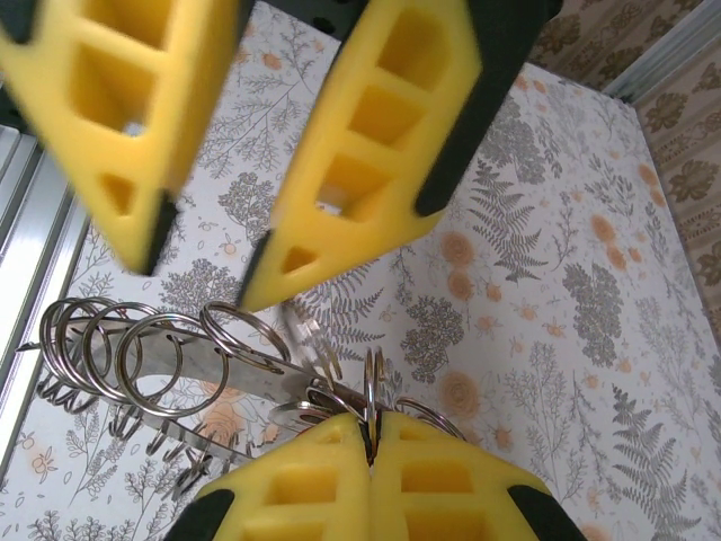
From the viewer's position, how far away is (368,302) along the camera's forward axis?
385mm

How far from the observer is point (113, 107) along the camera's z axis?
0.072 meters

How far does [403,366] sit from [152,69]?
336mm

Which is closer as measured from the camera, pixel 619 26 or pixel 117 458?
pixel 117 458

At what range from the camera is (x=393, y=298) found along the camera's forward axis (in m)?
0.396

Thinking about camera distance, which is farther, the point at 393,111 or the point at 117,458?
the point at 117,458

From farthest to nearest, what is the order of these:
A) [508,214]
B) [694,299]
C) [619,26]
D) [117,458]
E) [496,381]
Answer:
[619,26], [694,299], [508,214], [496,381], [117,458]

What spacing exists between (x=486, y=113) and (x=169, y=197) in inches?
2.11

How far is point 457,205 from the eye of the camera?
476mm

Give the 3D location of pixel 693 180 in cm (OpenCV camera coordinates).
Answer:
(50.3, -13.6, 66.4)

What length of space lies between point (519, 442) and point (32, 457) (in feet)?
1.181

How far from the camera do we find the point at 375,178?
75 millimetres

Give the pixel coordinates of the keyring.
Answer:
(372, 384)

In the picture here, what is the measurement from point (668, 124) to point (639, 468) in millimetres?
574

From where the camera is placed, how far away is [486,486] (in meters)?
0.064

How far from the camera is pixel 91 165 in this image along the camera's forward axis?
2.54 inches

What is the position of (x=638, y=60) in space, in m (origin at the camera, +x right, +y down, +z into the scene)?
(0.468, -0.358, 0.742)

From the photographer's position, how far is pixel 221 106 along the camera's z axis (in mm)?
410
